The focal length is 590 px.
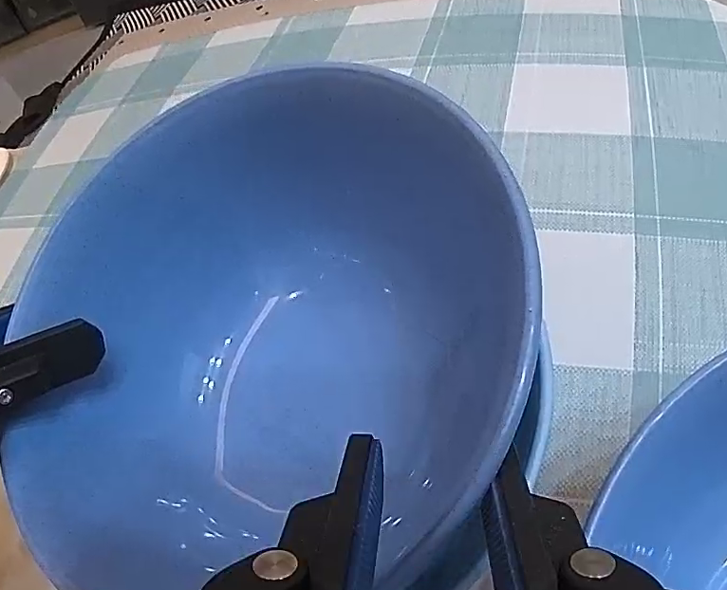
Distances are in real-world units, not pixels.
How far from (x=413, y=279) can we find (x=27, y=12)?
3.108m

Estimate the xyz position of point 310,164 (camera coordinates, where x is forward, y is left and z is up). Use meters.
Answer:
(0.197, 0.019, 0.045)

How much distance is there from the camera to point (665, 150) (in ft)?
1.051

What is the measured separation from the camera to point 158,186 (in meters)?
0.202

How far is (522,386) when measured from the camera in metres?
0.105

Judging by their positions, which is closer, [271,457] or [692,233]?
[271,457]

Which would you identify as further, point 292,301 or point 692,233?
point 692,233

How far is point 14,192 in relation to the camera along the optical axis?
0.549 meters

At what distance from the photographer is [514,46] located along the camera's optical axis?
1.382ft

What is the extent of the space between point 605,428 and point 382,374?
0.123 metres

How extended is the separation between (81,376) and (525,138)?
29.8cm

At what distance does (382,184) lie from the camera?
183 millimetres

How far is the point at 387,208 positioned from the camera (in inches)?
7.31

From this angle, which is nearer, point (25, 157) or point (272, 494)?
point (272, 494)

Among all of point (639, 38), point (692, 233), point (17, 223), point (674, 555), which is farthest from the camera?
point (17, 223)

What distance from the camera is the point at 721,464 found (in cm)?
16.4

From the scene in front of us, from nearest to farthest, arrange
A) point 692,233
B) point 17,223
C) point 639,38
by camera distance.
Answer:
1. point 692,233
2. point 639,38
3. point 17,223

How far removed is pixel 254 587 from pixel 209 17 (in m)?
2.111

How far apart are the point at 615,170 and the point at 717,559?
232 mm

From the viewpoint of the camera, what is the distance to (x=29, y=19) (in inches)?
93.73

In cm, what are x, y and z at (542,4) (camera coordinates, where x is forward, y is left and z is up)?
(44.9, -15.1, 25.8)

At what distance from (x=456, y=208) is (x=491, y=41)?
0.336 meters

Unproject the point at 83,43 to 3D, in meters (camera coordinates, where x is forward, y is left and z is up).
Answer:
(2.161, 1.244, 1.092)
